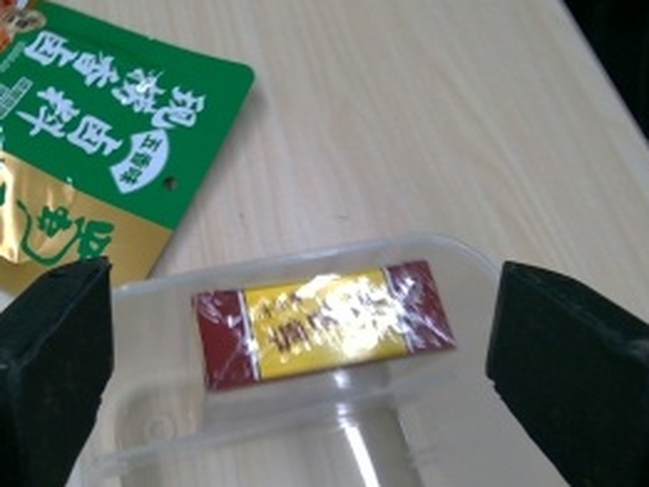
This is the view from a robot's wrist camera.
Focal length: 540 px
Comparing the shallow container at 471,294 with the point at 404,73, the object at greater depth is the point at 404,73.
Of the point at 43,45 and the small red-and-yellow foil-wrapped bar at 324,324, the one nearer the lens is the small red-and-yellow foil-wrapped bar at 324,324.
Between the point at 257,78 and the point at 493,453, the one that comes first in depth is the point at 493,453.
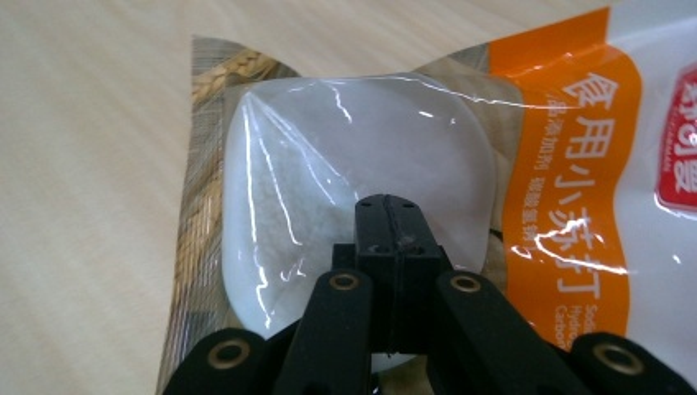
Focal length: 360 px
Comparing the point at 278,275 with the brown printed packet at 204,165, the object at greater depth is the brown printed packet at 204,165.
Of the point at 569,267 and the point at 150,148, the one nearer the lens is the point at 569,267.
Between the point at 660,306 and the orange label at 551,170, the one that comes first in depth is the point at 660,306.
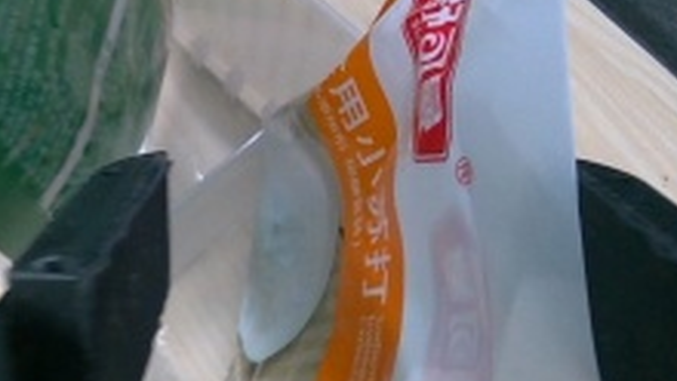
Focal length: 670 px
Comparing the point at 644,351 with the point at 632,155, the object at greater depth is the point at 632,155.
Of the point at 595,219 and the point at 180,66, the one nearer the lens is the point at 595,219.
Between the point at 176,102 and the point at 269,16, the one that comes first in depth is the point at 269,16.
